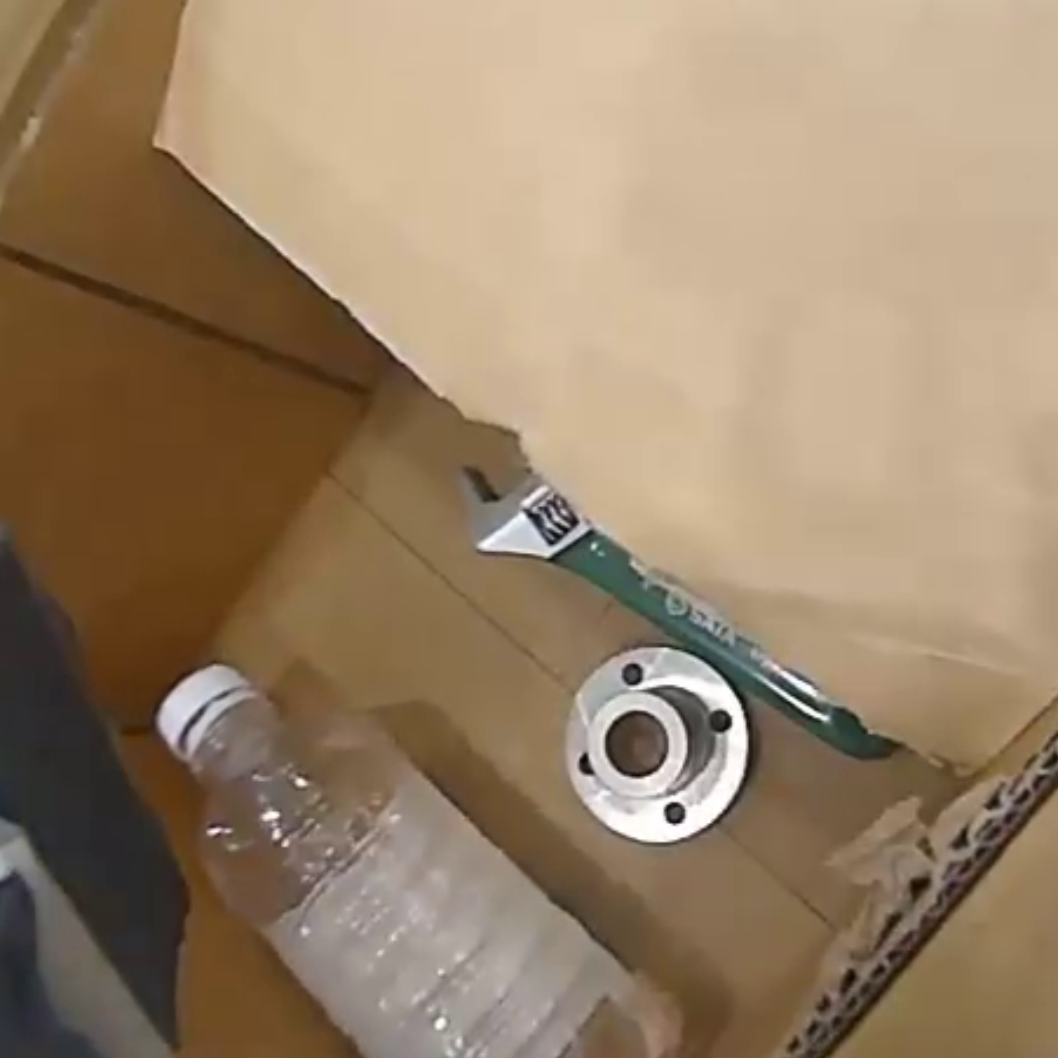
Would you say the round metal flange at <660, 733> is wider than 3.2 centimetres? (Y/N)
Y.
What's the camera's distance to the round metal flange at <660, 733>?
Approximately 33.2 centimetres.
